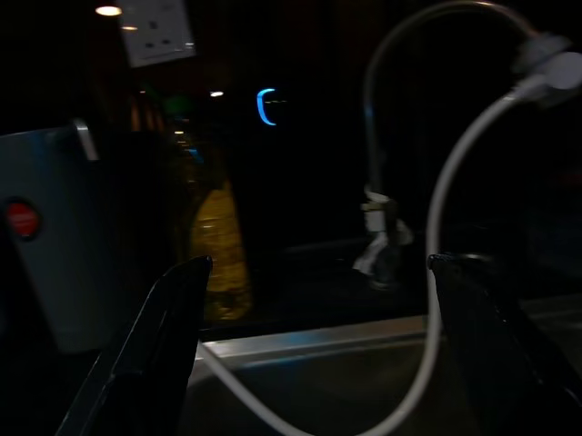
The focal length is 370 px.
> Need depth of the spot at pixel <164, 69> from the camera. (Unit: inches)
about 17.2 inches
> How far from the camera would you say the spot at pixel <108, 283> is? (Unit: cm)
about 39.2 centimetres
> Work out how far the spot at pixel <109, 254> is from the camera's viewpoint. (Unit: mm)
about 392 millimetres
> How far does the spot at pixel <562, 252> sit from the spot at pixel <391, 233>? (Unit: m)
about 0.202 metres
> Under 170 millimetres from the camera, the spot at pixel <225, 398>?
no
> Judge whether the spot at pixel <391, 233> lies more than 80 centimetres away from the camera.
no
